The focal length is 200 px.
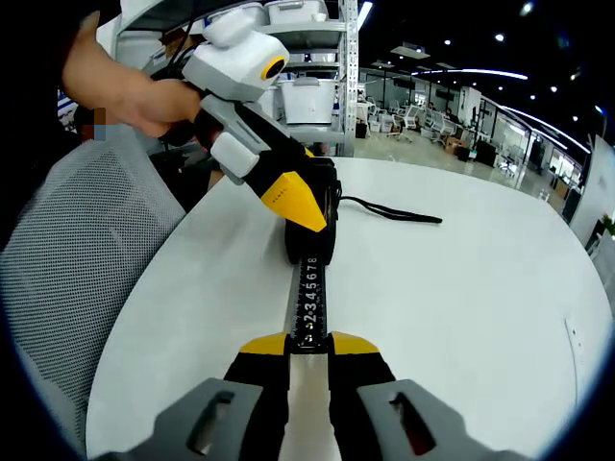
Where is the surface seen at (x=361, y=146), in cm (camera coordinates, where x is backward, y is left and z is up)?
(-314.3, -86.6, 155.7)

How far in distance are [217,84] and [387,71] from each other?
6143 millimetres

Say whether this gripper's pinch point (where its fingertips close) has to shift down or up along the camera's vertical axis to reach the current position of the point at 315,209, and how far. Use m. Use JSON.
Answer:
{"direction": "up", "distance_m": 0.082}

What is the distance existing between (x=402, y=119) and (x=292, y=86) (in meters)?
3.856

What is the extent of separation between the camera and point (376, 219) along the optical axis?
0.836 ft

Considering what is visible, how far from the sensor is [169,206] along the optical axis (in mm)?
257

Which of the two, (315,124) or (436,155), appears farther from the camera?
(436,155)

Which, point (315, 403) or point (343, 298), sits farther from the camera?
point (343, 298)

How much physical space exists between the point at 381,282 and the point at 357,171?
26.6 centimetres

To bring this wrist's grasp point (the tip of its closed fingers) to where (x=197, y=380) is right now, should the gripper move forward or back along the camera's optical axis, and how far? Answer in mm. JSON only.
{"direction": "back", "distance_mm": 19}

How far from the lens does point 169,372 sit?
0.350ft

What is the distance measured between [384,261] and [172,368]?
222 millimetres

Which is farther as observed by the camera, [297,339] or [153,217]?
[153,217]

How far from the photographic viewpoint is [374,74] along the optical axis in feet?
13.031

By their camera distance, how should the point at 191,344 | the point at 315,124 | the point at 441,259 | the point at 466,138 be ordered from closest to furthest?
the point at 191,344 < the point at 441,259 < the point at 315,124 < the point at 466,138

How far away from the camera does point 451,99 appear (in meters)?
3.656

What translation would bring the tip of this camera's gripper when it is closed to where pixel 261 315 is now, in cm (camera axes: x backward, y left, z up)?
(-3.0, 4.4, -0.2)

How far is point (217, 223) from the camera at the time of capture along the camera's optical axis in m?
0.257

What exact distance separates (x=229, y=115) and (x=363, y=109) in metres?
4.012

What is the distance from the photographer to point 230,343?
13.5 centimetres

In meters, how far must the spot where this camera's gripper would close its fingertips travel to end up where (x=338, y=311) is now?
0.038

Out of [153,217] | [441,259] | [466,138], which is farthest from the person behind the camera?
[466,138]

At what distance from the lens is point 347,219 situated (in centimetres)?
25.5

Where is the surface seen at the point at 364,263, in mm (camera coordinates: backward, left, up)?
(-198, -54, -26)

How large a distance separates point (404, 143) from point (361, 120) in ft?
3.151

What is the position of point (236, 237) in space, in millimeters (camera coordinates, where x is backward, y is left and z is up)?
(-232, 88, 0)

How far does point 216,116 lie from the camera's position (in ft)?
0.373
